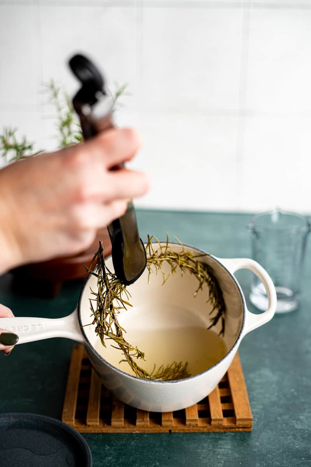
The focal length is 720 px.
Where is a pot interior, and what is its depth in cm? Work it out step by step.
Pixel: (170, 319)
Edge pixels: (84, 327), (243, 313)
Apparent size = sqrt((243 - 84)**2 + (327 - 313)**2) = 160 px
True size ~ 17.7 cm
Depth = focal length * true size / apparent size = 720 * 17.7 / 160 = 79.7 cm
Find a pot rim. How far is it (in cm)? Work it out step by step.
Pixel: (170, 381)
Edge pixels: (93, 350), (245, 308)
Apparent size = sqrt((245 - 93)**2 + (350 - 308)**2) = 158 px
True size ~ 14.6 cm
Depth = focal length * true size / apparent size = 720 * 14.6 / 158 = 66.5 cm
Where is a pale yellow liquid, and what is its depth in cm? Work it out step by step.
Pixel: (170, 348)
Edge pixels: (97, 350), (226, 347)
Apparent size = sqrt((226 - 97)**2 + (350 - 347)**2) = 129 px
True size ~ 13.9 cm
Depth = focal length * true size / apparent size = 720 * 13.9 / 129 = 77.6 cm
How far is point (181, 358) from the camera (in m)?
0.763
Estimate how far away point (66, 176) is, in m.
0.487
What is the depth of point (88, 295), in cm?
72.5
